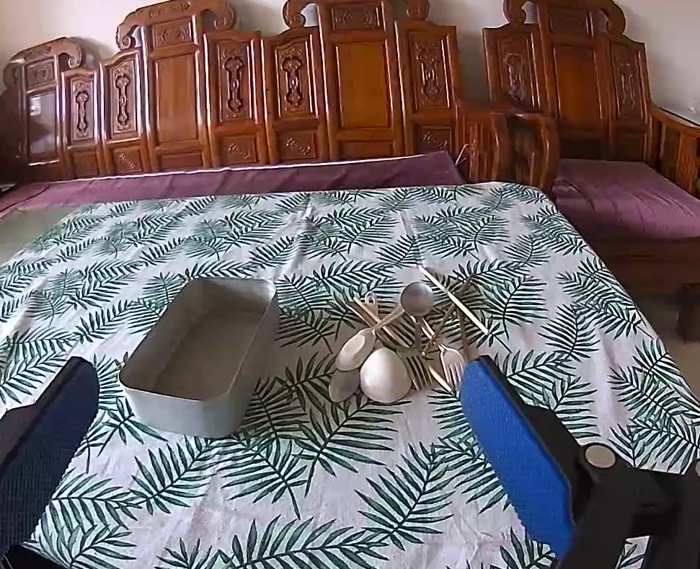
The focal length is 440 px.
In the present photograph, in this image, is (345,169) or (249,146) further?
(249,146)

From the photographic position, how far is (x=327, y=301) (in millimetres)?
592

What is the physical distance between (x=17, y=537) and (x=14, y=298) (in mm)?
740

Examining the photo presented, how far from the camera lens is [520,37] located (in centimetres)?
134.1

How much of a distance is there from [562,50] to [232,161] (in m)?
1.320

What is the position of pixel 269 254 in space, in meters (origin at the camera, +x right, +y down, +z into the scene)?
(-0.129, -0.048, 0.708)

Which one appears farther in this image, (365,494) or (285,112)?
(285,112)

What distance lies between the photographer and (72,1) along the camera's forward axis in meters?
1.344

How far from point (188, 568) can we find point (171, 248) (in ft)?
1.906

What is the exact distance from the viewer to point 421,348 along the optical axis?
0.493 metres

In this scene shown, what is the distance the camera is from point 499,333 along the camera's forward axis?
0.518 metres

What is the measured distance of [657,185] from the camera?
1.160 metres

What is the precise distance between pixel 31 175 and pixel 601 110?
96.13 inches

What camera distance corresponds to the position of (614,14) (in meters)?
1.247

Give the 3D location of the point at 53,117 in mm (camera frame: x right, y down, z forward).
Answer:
(-1295, -726, 1541)

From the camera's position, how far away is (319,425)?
41.5cm

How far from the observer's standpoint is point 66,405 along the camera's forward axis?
0.087 meters

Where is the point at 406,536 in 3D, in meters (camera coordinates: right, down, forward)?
(0.051, 0.198, 0.309)

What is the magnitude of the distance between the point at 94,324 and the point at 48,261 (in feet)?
0.954

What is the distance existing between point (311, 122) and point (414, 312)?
1.144 metres

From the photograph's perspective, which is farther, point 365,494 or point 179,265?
point 179,265

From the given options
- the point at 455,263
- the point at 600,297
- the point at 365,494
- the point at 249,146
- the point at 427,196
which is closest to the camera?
the point at 365,494

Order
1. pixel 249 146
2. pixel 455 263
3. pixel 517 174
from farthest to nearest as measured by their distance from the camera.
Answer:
pixel 249 146 → pixel 517 174 → pixel 455 263
